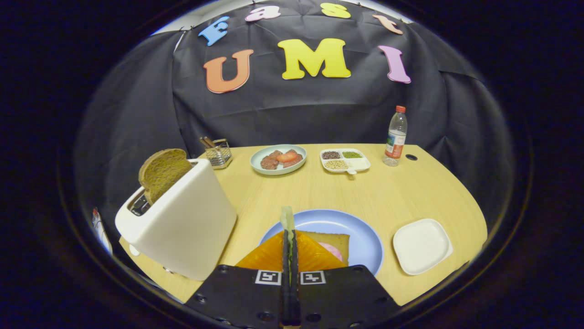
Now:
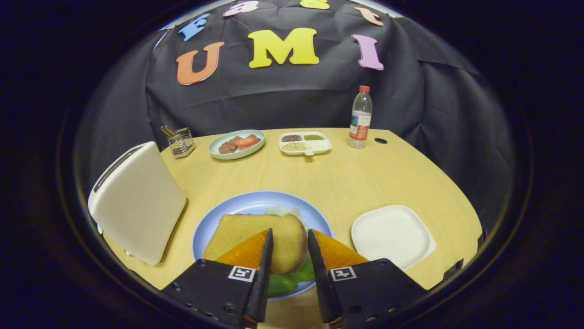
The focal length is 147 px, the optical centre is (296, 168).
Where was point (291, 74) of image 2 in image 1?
[324, 87]
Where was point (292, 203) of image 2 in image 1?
[342, 218]
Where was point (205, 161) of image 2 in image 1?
[247, 175]
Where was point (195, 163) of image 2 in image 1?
[236, 176]
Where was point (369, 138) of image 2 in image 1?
[402, 155]
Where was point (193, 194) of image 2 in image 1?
[242, 210]
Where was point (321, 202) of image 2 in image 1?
[367, 218]
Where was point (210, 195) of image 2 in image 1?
[261, 211]
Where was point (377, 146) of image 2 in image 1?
[408, 163]
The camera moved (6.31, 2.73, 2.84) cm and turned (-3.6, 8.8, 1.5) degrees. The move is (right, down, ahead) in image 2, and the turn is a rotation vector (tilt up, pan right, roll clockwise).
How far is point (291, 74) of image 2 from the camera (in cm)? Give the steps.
Same point in image 1: (324, 87)
Lens distortion: too large to triangulate
Estimated depth: about 59.4 cm
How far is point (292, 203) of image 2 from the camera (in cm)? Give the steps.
Same point in image 1: (342, 218)
Lens distortion: too large to triangulate
Estimated depth: about 24.3 cm
